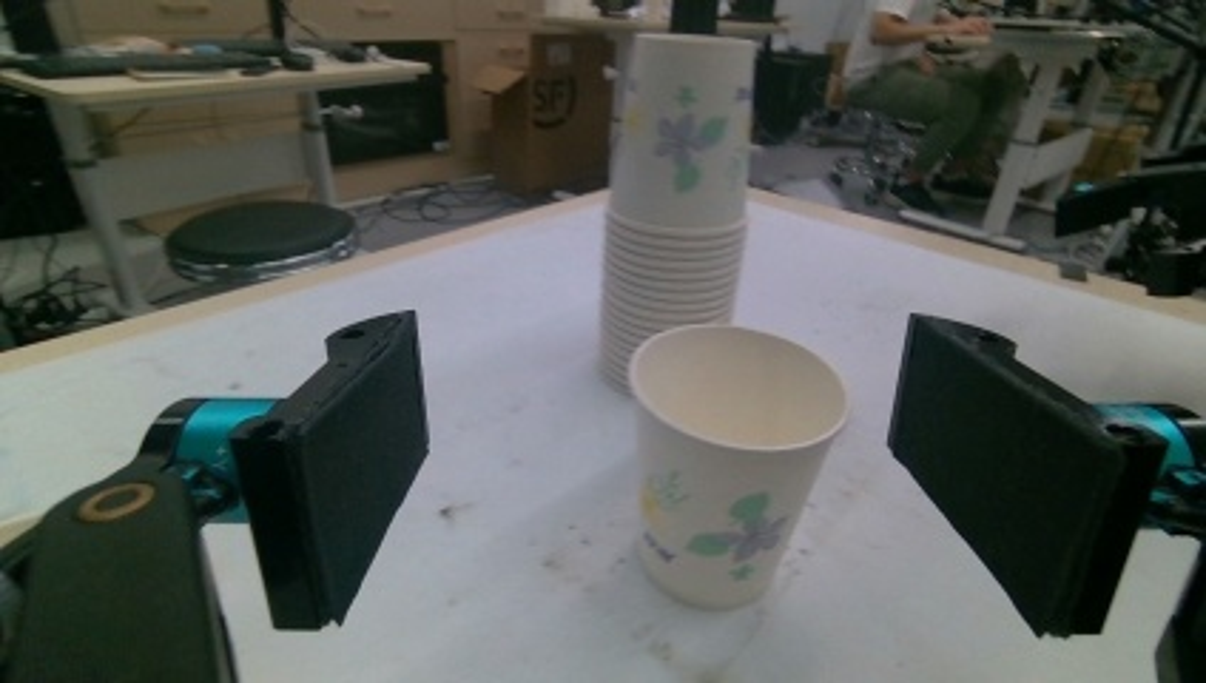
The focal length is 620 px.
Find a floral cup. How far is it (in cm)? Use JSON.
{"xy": [738, 476], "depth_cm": 17.8}
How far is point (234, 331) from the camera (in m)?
0.374
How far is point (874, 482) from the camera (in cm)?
28.2
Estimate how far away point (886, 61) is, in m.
2.720
